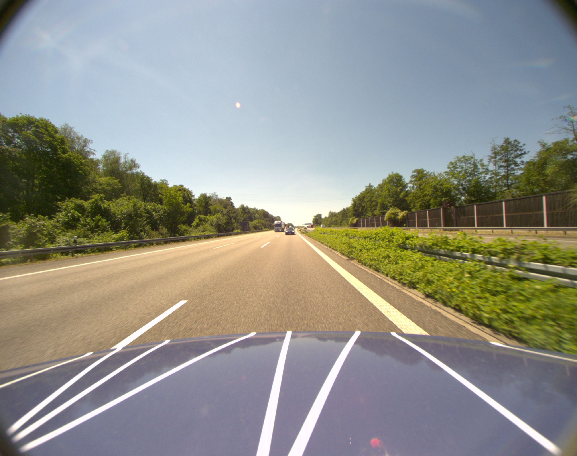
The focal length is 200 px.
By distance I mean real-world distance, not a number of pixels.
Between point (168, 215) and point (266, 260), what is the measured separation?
24086 millimetres

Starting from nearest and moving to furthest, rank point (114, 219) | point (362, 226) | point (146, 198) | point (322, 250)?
1. point (322, 250)
2. point (114, 219)
3. point (146, 198)
4. point (362, 226)

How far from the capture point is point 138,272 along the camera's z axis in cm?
802

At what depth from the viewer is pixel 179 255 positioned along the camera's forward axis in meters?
13.1

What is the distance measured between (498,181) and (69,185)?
227ft

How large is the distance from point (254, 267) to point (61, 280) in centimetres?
675

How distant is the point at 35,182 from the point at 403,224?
2653 inches

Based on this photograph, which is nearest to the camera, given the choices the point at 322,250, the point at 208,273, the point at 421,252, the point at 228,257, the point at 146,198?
the point at 421,252

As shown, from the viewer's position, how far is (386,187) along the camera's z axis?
50266 millimetres

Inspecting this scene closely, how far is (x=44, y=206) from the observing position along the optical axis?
94.4 feet

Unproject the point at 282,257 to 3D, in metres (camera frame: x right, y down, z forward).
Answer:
(-0.42, 1.49, 11.32)

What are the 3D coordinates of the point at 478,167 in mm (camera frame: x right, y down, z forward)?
(28663, -9550, 30816)

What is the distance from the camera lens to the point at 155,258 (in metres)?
11.9

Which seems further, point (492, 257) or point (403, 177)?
point (403, 177)

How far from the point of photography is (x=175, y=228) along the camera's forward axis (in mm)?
30152

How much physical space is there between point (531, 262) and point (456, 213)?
113 feet

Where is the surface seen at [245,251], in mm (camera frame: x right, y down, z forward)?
(-3164, 1499, 14545)

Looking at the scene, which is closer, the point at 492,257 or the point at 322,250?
the point at 492,257

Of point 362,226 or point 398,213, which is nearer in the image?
point 398,213

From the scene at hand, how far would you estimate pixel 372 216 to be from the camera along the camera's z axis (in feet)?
228

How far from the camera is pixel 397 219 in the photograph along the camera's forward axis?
45.6 meters

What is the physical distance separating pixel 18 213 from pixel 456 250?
46016mm

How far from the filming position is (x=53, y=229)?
15.2 meters
